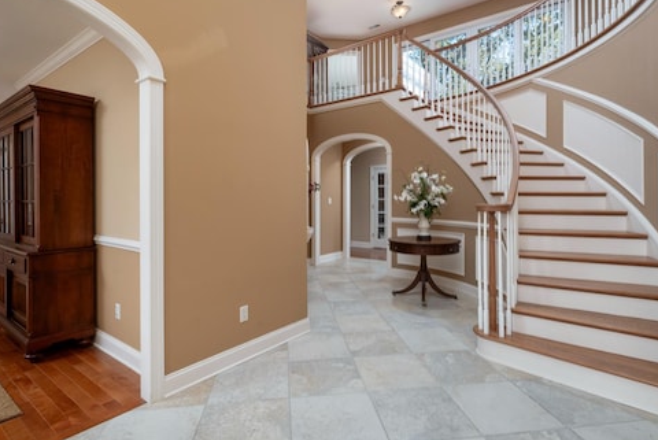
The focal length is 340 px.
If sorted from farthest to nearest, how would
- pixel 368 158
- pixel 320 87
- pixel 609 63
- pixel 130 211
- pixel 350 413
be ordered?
pixel 368 158 → pixel 320 87 → pixel 609 63 → pixel 130 211 → pixel 350 413

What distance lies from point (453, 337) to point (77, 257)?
10.7ft

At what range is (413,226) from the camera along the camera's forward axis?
5.07m

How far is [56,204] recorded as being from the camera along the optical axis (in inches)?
106

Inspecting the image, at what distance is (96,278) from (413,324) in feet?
9.52

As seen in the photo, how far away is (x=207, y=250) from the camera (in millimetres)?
2338

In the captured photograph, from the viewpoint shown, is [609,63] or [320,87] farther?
[320,87]

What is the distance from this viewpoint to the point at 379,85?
567 cm

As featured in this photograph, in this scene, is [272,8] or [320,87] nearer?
[272,8]

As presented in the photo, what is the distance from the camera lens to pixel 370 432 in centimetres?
181

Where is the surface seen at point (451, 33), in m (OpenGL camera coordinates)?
(2.39, 3.63, -6.40)

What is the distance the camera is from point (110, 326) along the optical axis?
2.82 meters

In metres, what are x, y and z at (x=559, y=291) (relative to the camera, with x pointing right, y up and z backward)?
(1.82, -0.55, -2.66)

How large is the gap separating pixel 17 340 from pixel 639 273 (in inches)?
198

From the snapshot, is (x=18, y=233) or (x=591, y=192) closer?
(x=18, y=233)

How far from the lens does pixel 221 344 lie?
96.4 inches

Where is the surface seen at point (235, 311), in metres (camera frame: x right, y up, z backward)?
(-0.69, -0.67, -2.54)

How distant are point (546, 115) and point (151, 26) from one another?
4.56 m

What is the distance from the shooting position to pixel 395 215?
5292 millimetres

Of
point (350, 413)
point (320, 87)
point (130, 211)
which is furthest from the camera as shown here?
point (320, 87)

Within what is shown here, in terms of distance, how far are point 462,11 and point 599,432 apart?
684 cm

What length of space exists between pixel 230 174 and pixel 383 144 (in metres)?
3.59

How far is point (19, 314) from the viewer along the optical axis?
287cm
